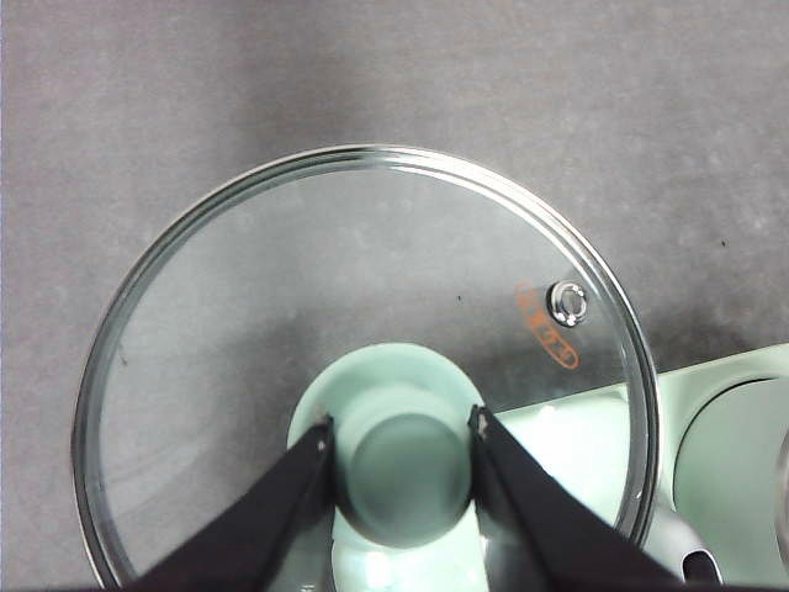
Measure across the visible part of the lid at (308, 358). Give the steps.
True span ~ 15.0 cm
Opposite edges: (83, 377), (639, 331)
Span in pixels = sqrt((639 - 83)**2 + (377 - 331)**2) = 558 px
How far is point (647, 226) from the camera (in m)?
0.444
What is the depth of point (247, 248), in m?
0.374
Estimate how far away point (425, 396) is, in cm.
11.3
